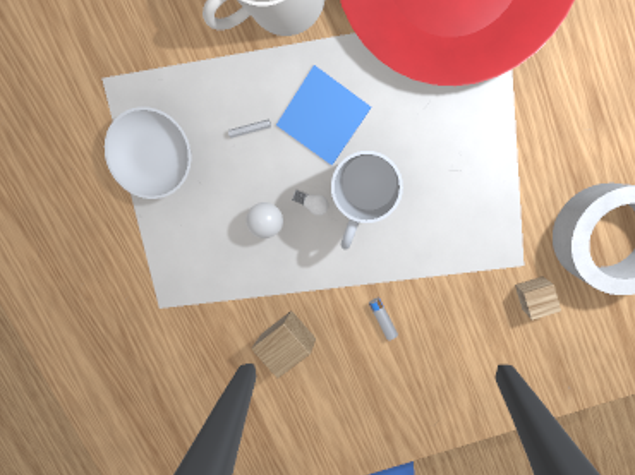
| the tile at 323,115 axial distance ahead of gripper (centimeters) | 37 |
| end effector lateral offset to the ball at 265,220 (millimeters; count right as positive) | -95 |
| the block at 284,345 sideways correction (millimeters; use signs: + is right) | -79 |
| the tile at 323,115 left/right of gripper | left |
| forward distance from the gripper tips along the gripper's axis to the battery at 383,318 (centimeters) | 29 |
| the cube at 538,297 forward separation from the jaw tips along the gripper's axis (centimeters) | 27 |
